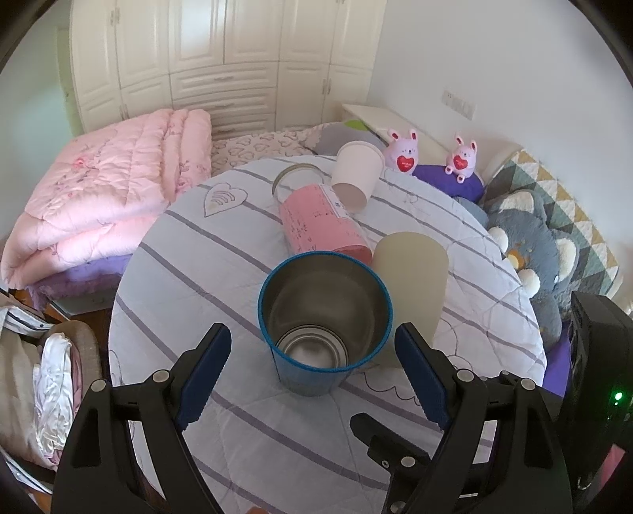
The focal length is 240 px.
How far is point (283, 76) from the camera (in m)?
1.38
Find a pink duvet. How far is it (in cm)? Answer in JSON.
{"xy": [115, 177], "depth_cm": 56.9}
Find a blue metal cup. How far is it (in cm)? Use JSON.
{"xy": [324, 307], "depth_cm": 15.0}
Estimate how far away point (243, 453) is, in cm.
13.3
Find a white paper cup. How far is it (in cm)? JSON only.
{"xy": [359, 167], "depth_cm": 29.0}
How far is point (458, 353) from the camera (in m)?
0.20
